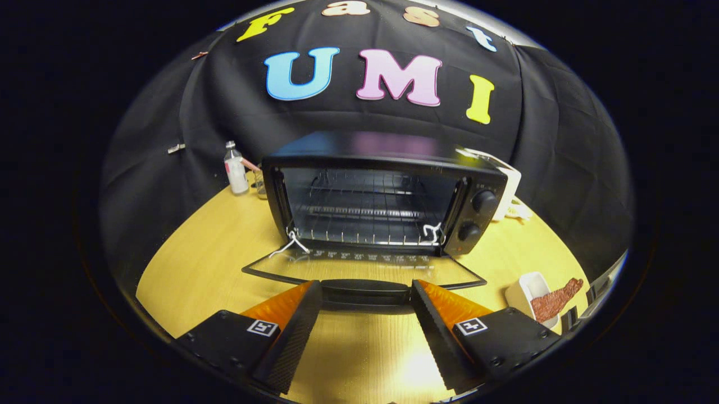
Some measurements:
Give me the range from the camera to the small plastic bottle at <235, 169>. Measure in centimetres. 41.1 centimetres
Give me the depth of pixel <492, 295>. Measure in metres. 0.203 metres
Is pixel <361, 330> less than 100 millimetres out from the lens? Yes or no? No
